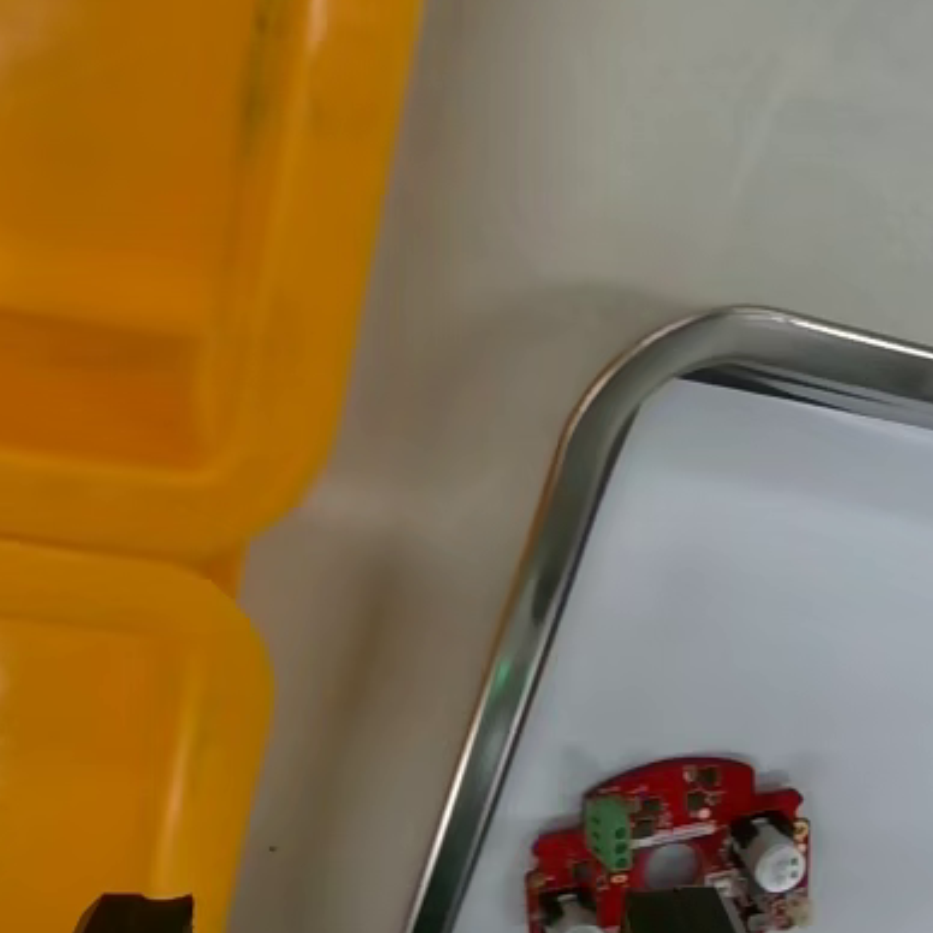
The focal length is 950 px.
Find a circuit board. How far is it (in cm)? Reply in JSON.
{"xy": [761, 852], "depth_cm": 27.5}
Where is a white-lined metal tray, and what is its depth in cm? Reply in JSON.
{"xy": [761, 554], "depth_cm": 25.6}
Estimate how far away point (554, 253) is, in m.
0.22
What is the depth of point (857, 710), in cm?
28.5
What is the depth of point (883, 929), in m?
0.33
